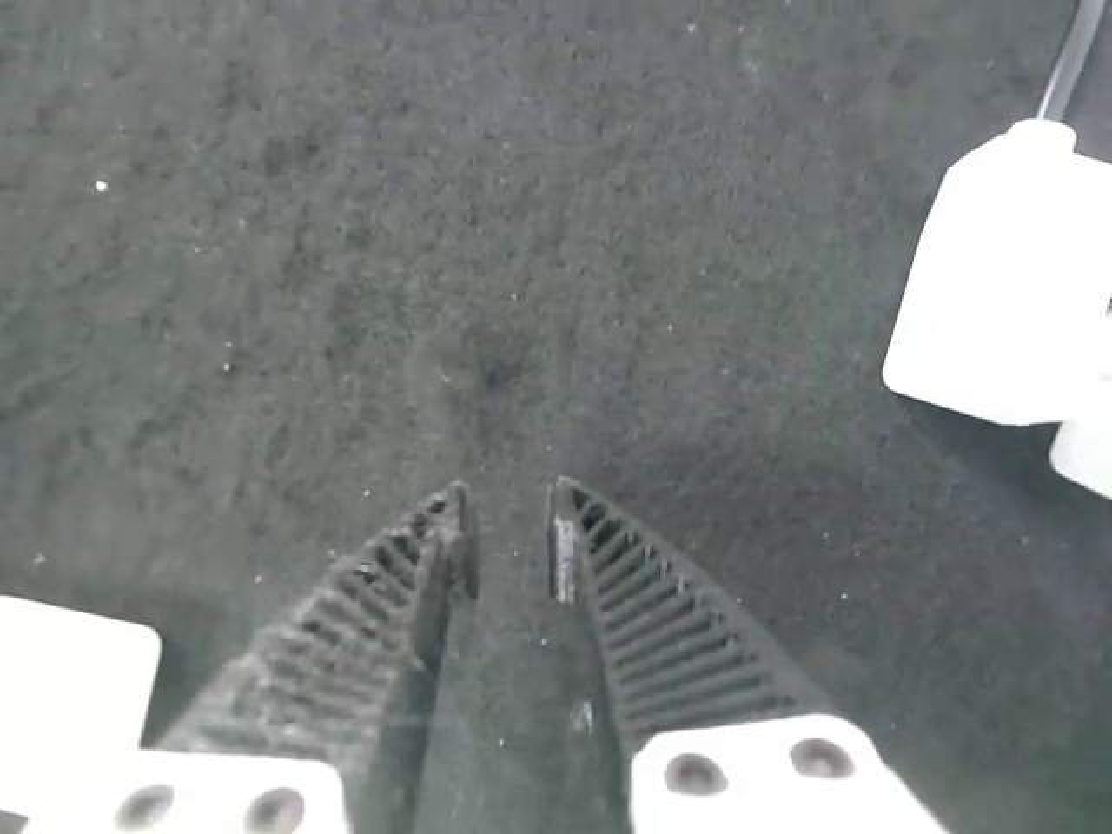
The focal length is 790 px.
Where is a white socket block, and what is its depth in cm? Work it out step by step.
Location: (1010, 282)
Endpoints: (978, 415), (1059, 124)
Span in the image = √((1059 - 978)² + (415 - 124)²) = 302 px
Real span ≈ 5.9 cm
Depth = focal length × real span / span in the image = 790 × 5.9 / 302 = 15.4 cm
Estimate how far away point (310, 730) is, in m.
0.082
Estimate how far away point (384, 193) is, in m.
0.158
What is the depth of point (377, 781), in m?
0.081
